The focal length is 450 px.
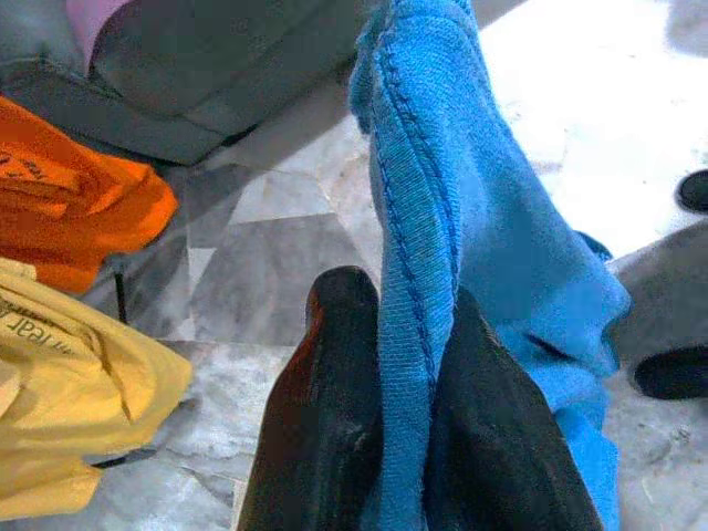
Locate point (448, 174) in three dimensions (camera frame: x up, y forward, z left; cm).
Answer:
(1.3, 6.6, -1.4)

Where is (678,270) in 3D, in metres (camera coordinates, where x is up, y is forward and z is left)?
(-0.008, 0.650, -0.472)

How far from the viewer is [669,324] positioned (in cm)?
64.5

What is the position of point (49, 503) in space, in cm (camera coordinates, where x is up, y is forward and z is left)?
(-39.2, 73.0, 50.4)

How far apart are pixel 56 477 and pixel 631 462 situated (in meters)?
0.898

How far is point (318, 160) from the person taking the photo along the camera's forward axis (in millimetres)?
1009

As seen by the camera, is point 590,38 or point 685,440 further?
point 590,38

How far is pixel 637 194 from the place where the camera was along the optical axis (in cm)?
69.4

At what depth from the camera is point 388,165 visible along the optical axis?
67 millimetres

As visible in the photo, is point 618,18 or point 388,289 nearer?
point 388,289

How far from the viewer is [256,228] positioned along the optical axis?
3.480ft

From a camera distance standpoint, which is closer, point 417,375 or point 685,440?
point 417,375

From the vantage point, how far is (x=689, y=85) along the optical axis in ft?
2.277

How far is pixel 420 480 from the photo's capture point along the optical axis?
0.206 ft

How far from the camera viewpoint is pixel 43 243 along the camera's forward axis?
2.740 feet

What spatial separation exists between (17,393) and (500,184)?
28.73 inches

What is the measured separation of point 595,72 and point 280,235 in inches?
27.22

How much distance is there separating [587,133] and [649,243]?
21.3 centimetres

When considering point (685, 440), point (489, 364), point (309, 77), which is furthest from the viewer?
point (309, 77)

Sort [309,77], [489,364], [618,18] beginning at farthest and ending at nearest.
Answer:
[309,77] → [618,18] → [489,364]

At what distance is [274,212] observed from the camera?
3.413ft

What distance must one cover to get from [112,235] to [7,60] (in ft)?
1.106

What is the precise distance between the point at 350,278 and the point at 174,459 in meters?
1.168
